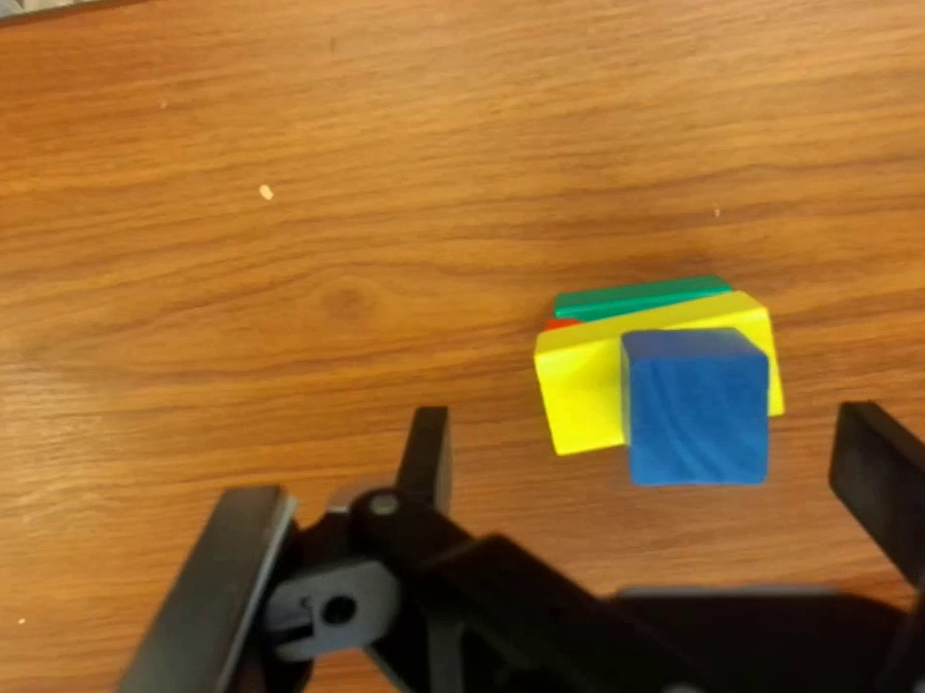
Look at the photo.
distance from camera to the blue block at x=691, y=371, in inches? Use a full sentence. From where the picture was taken, the blue block at x=691, y=371 is about 6.6 inches away.
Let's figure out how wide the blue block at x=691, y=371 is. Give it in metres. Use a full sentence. The physical width of the blue block at x=691, y=371 comes out to 0.034 metres.
